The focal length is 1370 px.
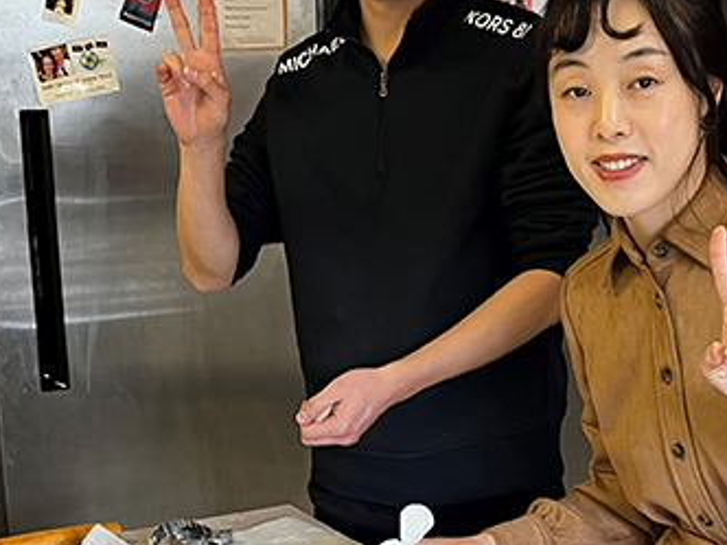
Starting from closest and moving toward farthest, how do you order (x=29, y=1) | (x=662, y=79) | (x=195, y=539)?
1. (x=662, y=79)
2. (x=195, y=539)
3. (x=29, y=1)

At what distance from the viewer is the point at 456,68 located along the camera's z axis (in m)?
1.92

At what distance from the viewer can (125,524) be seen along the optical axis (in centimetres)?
282

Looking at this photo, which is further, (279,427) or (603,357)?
(279,427)

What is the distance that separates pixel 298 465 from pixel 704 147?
5.49ft

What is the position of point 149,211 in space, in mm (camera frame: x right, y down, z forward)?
(-422, -121, 2748)

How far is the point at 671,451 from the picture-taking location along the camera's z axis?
1.47 meters

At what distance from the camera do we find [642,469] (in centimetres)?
150

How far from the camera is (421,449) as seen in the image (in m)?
1.90

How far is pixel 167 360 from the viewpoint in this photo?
9.24 ft

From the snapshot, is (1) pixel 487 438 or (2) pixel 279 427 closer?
(1) pixel 487 438

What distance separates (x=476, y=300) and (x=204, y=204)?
438 millimetres

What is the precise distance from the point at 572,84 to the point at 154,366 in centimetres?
153

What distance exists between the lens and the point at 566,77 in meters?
1.48

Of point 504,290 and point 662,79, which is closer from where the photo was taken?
point 662,79

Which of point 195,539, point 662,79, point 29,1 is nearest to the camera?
point 662,79

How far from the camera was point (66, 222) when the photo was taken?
267 cm

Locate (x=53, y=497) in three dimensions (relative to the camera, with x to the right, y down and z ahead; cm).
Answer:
(-61, 45, 273)

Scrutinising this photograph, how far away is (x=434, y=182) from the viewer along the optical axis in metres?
1.91

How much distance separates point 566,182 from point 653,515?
0.50 m

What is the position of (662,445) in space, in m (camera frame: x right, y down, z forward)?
(0.33, 0.19, 1.48)

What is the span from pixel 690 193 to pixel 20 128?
150cm

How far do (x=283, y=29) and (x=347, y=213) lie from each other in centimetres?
96
